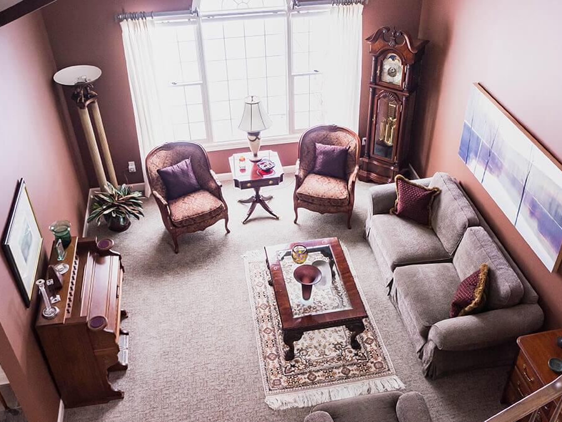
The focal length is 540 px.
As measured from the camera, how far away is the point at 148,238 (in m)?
6.23

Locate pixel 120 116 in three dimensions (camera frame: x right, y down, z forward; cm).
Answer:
(-192, -113, 650)

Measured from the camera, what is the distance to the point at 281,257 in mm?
5149

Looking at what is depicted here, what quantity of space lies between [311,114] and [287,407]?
4.04 m

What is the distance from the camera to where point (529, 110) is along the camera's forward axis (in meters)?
4.38

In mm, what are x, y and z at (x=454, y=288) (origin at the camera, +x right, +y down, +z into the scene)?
(1553, 698, 4746)

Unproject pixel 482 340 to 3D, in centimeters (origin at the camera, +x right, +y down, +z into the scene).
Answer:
(159, 101, 415)

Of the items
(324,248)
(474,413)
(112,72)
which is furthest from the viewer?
(112,72)

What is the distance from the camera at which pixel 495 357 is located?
4.44 m

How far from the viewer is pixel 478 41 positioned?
5.19 meters

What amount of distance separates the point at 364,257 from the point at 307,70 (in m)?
2.57

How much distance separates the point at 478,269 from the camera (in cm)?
454

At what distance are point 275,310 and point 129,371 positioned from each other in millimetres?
1438

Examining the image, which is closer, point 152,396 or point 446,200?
point 152,396

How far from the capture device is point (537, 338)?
3.91 m

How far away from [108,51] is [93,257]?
2552mm

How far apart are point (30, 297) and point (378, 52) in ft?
14.3

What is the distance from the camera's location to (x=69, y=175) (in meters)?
6.02

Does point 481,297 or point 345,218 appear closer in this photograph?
point 481,297

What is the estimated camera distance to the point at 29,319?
3.92 m

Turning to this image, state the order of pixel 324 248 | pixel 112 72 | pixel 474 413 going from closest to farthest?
pixel 474 413
pixel 324 248
pixel 112 72

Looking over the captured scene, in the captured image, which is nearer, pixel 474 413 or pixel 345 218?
pixel 474 413

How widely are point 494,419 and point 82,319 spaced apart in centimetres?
303
